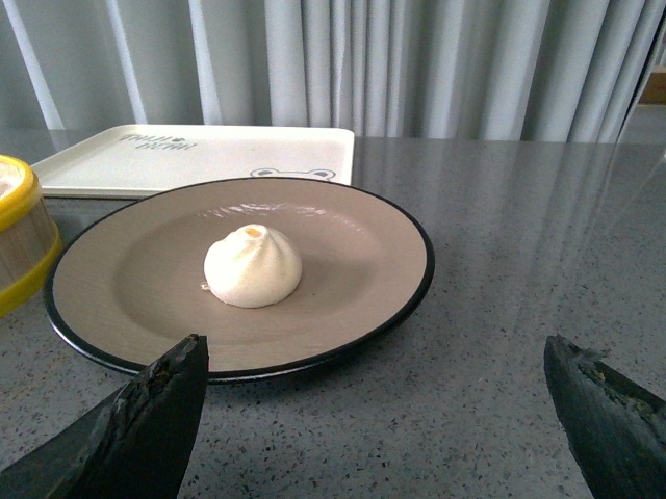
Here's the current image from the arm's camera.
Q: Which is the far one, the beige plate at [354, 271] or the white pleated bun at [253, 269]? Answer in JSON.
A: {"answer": "beige plate"}
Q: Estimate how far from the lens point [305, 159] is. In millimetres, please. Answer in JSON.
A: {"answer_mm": 558}
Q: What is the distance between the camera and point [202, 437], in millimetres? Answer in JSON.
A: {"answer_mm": 190}
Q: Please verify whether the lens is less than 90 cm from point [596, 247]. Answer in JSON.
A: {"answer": true}
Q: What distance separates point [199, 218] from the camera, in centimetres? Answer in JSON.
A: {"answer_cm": 31.5}
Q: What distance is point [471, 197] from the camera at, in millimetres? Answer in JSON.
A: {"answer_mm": 455}
